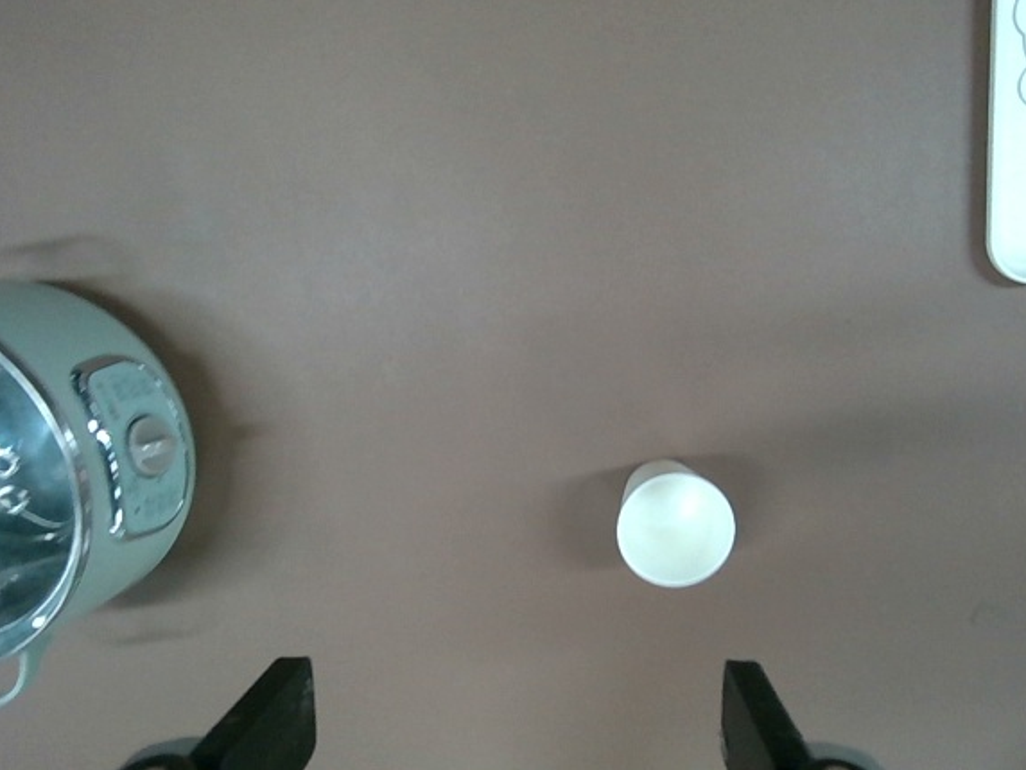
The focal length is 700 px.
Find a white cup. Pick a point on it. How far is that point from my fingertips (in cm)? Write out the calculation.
Where the fingertips would meet: pixel (518, 698), depth: about 16.4 cm
White cup: pixel (677, 521), depth: about 45.5 cm
Ahead = object depth - fingertip depth = 45.5 - 16.4 = 29.1 cm
Right of the fingertips: about 8.6 cm
Down from the fingertips: about -0.6 cm
Total distance = sqrt(ahead^2 + right^2 + down^2) = sqrt(29.1^2 + 8.6^2 + (-0.6)^2) = 30.4 cm
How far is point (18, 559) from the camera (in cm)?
49.8
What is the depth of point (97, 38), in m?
0.483
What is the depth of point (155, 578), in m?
0.566
